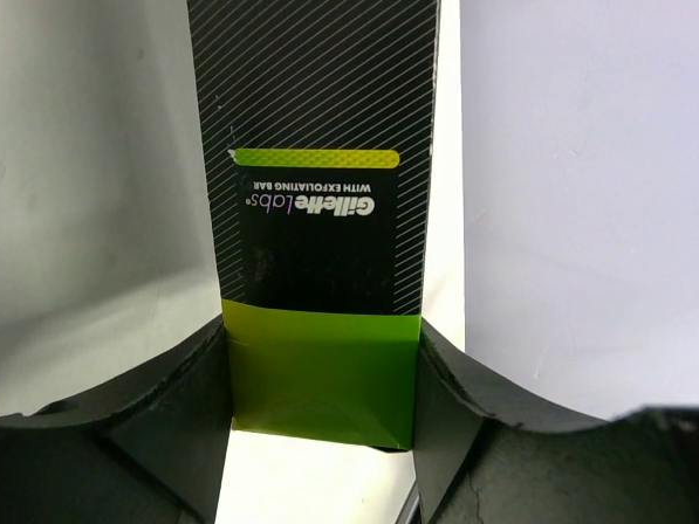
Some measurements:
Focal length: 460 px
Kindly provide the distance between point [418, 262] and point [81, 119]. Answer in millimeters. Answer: 131 mm
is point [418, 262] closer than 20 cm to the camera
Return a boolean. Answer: true
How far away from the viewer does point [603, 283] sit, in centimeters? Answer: 67.1 cm
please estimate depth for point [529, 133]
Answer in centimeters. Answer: 64.6 cm
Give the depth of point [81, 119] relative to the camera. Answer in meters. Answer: 0.159 m
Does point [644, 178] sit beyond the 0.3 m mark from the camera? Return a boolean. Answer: true
